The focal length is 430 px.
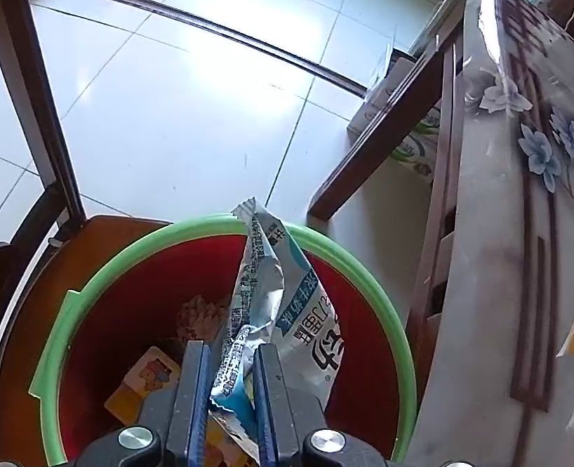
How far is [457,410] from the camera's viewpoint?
218 mm

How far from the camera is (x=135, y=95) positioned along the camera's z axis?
112.6 centimetres

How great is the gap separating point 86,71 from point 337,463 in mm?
1301

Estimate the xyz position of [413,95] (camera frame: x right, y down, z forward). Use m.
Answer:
(0.234, -0.246, 0.733)

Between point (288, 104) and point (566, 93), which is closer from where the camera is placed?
point (566, 93)

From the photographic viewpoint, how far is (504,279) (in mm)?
256

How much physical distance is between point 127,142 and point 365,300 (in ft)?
3.070

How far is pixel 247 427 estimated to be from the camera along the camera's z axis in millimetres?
109

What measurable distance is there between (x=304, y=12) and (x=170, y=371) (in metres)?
1.560

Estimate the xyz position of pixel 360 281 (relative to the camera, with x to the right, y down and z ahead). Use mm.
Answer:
(51, 33, 296)

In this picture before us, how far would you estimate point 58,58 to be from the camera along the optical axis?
1.098 metres

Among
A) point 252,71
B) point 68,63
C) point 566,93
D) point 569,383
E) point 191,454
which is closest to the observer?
point 191,454

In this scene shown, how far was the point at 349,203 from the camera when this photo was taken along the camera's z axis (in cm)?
120.3

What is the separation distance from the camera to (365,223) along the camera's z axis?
3.912 ft

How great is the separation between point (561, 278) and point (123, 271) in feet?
1.019

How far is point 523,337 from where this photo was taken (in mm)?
238

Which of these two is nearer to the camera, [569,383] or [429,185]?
[569,383]
